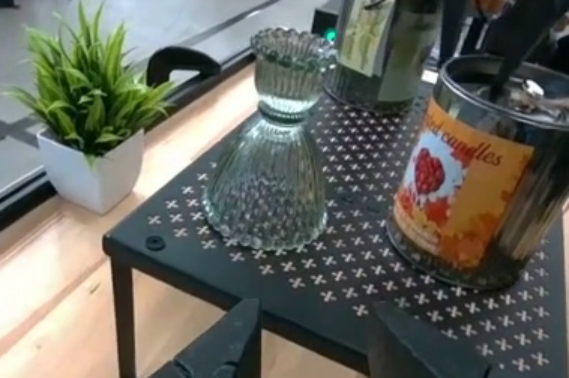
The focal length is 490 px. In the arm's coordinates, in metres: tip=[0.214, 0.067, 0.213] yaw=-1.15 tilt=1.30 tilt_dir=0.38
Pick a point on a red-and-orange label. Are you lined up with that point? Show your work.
Red-and-orange label: at (472, 176)
Spot straight below the gripper: below the image
Offset right in the image ≈ 0.081 m
Offset up in the image ≈ 0.117 m
Image right, in the arm's axes = (cos(yaw), sin(yaw)) = (cos(-1.15), sin(-1.15)) = (0.408, -0.913)
Image up, in the arm's axes = (-sin(yaw), cos(yaw)) = (0.913, 0.408)
Move = offset right · image right + offset up · image up = 0.081 · (0.408, -0.913) + 0.117 · (0.913, 0.408) = (0.140, -0.026) m
Goal = tip + move = (0.214, 0.067) + (0.140, -0.026) = (0.354, 0.041) m
Distance to move = √(0.140² + (-0.026)²) = 0.142 m
Lined up (within 0.02 m)? 0.142 ≥ 0.02, so no
